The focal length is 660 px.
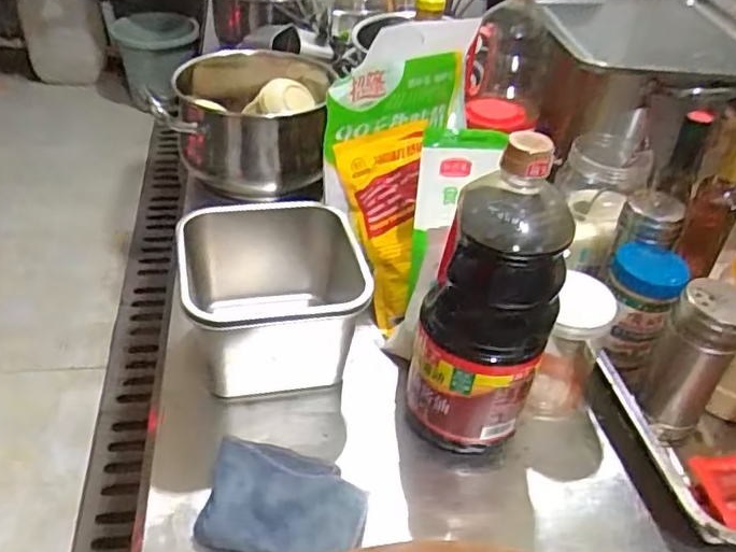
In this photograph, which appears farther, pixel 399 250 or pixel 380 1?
pixel 380 1

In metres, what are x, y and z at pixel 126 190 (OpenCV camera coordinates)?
(-0.734, -0.258, 1.975)

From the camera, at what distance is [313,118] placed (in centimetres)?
81.5

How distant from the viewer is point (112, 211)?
1.952m

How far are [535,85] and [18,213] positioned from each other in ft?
5.398

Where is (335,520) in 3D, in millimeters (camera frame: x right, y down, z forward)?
(-28, 205, 545)

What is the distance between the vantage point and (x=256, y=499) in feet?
1.818

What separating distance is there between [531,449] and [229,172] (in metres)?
0.522

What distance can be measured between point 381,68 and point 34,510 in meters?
1.262

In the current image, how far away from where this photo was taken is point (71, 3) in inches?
74.73

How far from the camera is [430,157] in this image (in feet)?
2.204

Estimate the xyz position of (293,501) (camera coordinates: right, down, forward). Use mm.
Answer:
(-64, 193, 555)

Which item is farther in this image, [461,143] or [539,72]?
[539,72]

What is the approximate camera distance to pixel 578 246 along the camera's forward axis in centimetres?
78.0

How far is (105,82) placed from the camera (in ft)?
7.285

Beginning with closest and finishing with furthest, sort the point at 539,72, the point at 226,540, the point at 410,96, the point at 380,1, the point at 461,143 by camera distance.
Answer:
the point at 226,540, the point at 461,143, the point at 410,96, the point at 539,72, the point at 380,1

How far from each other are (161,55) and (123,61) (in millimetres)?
179

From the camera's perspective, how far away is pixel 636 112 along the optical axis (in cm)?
82.4

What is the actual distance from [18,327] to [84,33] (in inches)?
37.13

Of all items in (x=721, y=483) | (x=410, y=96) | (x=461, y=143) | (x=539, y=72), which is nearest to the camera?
(x=721, y=483)

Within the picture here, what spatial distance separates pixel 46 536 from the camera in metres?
1.392

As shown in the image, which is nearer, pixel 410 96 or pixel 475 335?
pixel 475 335

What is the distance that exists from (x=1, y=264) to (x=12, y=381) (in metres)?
0.411
